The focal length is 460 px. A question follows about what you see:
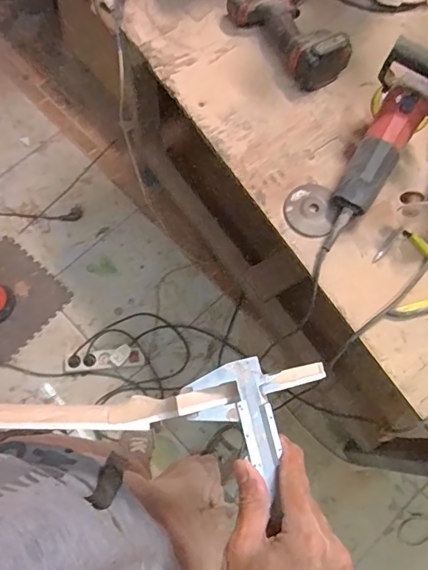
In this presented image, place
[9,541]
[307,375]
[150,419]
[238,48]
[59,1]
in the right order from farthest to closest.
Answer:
[59,1]
[238,48]
[307,375]
[150,419]
[9,541]

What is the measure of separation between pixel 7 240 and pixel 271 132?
100.1 cm

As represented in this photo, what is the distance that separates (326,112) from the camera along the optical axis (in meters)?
0.794

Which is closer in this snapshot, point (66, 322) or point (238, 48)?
point (238, 48)

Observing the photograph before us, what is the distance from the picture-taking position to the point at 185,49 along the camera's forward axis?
827 mm

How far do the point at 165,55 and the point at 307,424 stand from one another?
1002mm

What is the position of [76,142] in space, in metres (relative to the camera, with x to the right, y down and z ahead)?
(-0.461, -0.475, 1.561)

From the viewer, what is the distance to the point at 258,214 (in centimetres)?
139.8

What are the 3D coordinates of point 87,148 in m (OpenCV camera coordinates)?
(-0.419, -0.450, 1.549)

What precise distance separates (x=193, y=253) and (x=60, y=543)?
1.172 metres

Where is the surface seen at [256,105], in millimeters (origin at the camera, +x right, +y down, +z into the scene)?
(71, -299, 788)

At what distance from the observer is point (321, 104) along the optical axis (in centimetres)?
79.6

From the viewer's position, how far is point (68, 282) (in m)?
1.407

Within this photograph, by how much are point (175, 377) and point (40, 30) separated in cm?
134.4

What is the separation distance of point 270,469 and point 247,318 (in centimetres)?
101.3

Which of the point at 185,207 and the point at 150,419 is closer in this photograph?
the point at 150,419

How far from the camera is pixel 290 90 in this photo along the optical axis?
0.798 meters

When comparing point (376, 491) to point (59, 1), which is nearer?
point (376, 491)

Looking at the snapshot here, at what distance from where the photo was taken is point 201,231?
1446mm

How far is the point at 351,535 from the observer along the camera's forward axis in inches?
47.92

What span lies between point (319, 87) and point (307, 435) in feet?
3.020

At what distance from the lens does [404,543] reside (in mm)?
1212

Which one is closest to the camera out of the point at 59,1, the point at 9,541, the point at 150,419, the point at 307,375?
the point at 9,541
